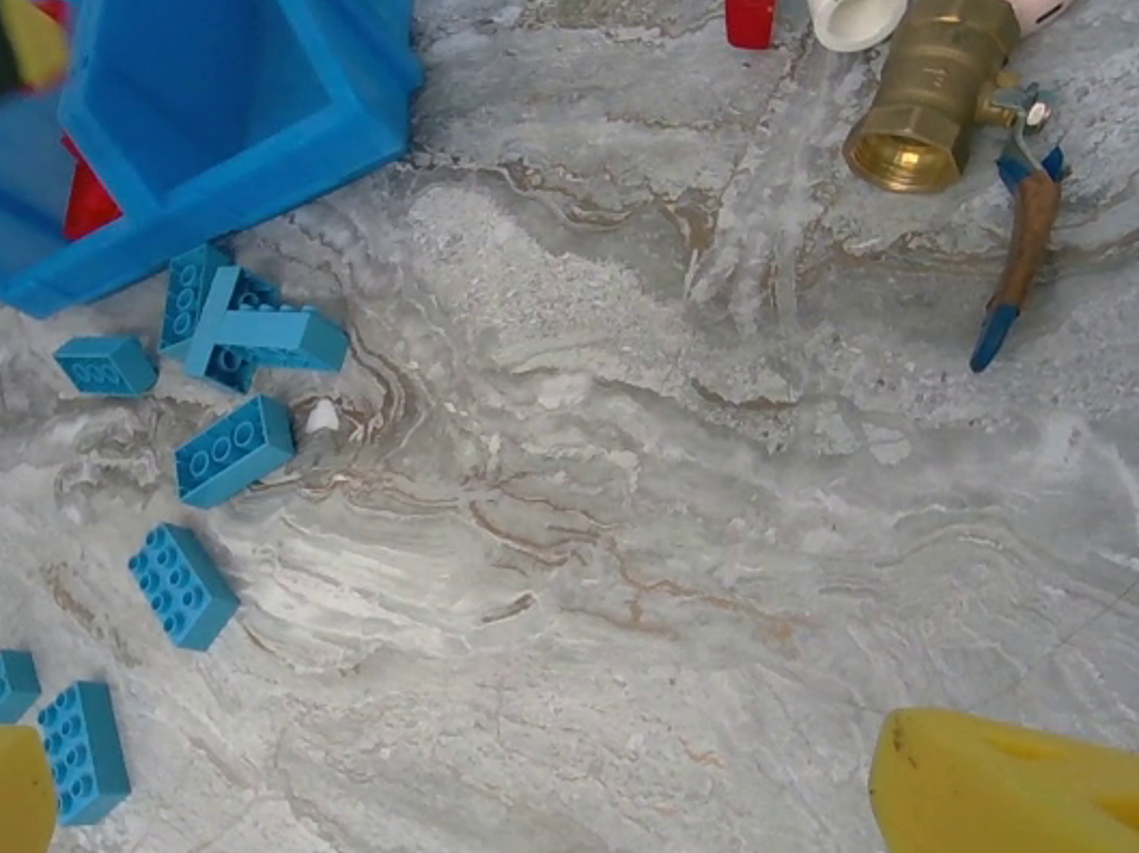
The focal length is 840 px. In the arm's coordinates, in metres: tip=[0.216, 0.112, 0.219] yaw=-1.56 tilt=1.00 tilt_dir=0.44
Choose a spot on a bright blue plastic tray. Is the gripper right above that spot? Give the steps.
Bright blue plastic tray: pixel (257, 147)
Going straight down, the gripper lands at: (837, 788)
Error right in the picture ~ -0.209 m
Error up in the picture ~ 0.311 m
Picture right, in the arm's axes = (cos(yaw), sin(yaw)) = (cos(-1.56), sin(-1.56)) = (0.011, -1.000)
Picture up, in the arm's axes = (-sin(yaw), cos(yaw)) = (1.000, 0.011)
Move = error right * picture right + error up * picture up = -0.209 * (0.011, -1.000) + 0.311 * (1.000, 0.011) = (0.309, 0.212) m
New position = tip + move = (0.216, 0.112) + (0.309, 0.212) = (0.525, 0.324) m
Length of the move = sqrt(0.309**2 + 0.212**2) = 0.375 m
Lined up (within 0.02 m)? 0.375 >= 0.02, so no
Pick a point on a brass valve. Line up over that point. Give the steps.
Brass valve: pixel (924, 115)
Going straight down, the gripper lands at: (837, 788)
Error right in the picture ~ 0.072 m
Error up in the picture ~ 0.196 m
Picture right, in the arm's axes = (cos(yaw), sin(yaw)) = (cos(-1.56), sin(-1.56)) = (0.011, -1.000)
Picture up, in the arm's axes = (-sin(yaw), cos(yaw)) = (1.000, 0.011)
Move = error right * picture right + error up * picture up = 0.072 * (0.011, -1.000) + 0.196 * (1.000, 0.011) = (0.197, -0.070) m
New position = tip + move = (0.216, 0.112) + (0.197, -0.070) = (0.413, 0.042) m
Length of the move = sqrt(0.197**2 + (-0.070)**2) = 0.209 m
Lined up already (within 0.02 m)? 0.209 >= 0.02, so no
